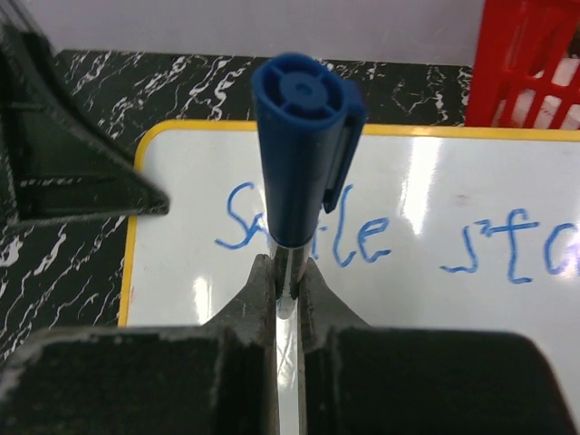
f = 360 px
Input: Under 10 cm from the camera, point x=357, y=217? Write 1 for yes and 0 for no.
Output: 0
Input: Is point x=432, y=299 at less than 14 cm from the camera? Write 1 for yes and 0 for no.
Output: 0
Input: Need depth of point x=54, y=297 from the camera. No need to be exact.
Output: about 36 cm
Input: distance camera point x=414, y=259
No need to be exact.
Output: about 19 cm
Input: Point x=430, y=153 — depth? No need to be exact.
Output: about 19 cm
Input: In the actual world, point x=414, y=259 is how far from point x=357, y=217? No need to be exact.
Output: about 4 cm
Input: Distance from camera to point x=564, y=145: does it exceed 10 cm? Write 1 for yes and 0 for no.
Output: 1
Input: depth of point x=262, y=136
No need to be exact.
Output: about 5 cm
